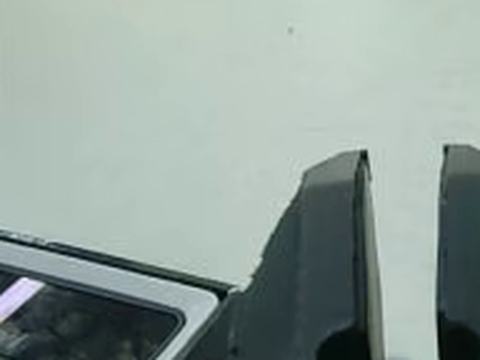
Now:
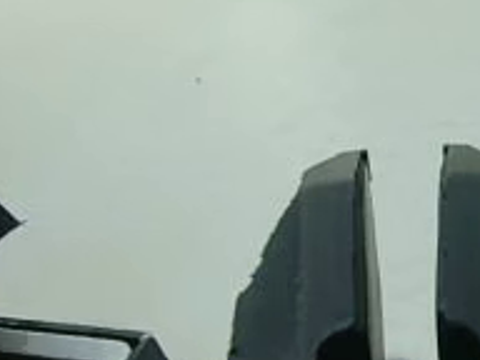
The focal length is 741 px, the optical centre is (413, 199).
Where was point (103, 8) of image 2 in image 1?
out of view
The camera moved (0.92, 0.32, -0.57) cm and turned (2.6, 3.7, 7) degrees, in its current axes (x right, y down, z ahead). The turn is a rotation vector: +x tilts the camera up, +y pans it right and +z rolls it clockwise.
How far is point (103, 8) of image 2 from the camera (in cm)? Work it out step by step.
Match in image 1: out of view, so can't triangulate
Depth ≈ 52.5 cm
